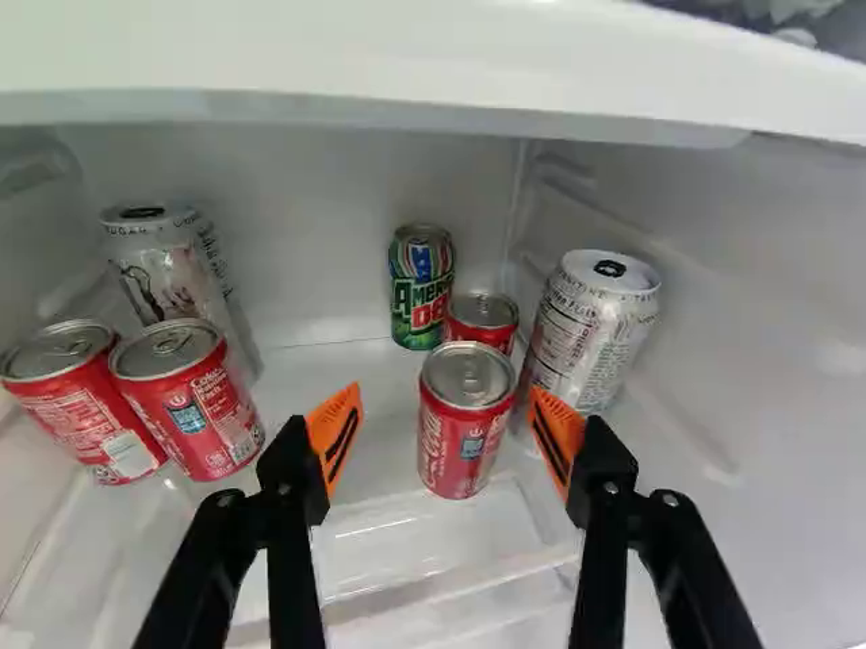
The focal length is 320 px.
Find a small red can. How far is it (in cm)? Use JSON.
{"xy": [172, 375], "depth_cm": 17.2}
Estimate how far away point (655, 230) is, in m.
0.196
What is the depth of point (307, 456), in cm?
11.6
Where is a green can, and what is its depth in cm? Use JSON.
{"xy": [422, 249], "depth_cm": 28.8}
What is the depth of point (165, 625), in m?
0.077
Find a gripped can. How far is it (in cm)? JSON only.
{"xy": [467, 381], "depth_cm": 18.1}
